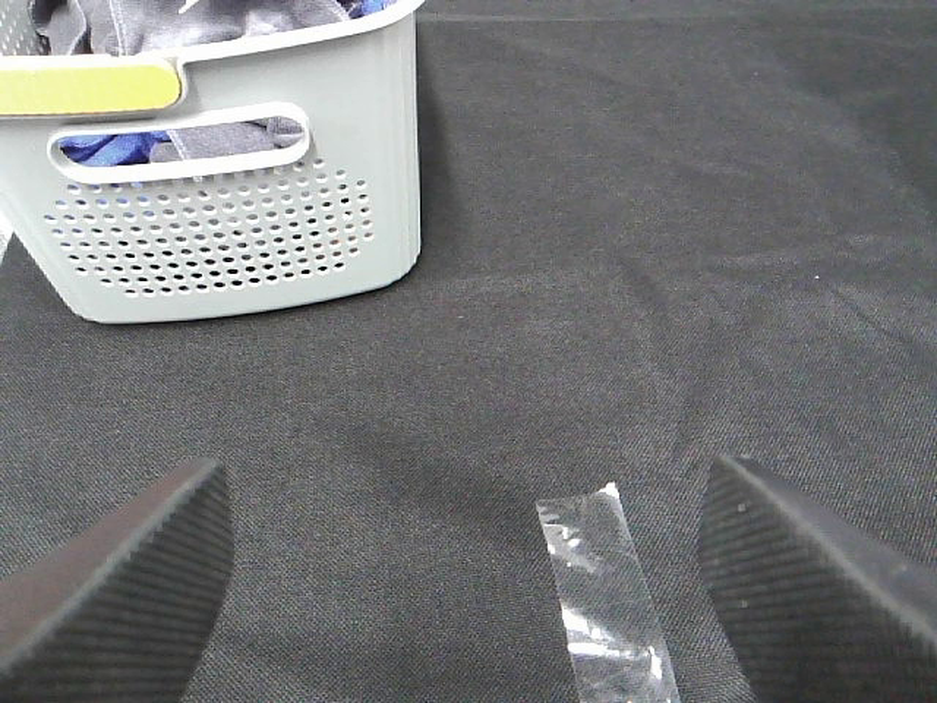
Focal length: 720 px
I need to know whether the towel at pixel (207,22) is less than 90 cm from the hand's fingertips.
Yes
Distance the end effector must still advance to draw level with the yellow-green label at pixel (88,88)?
9.0 in
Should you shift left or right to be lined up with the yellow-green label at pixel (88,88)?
Left
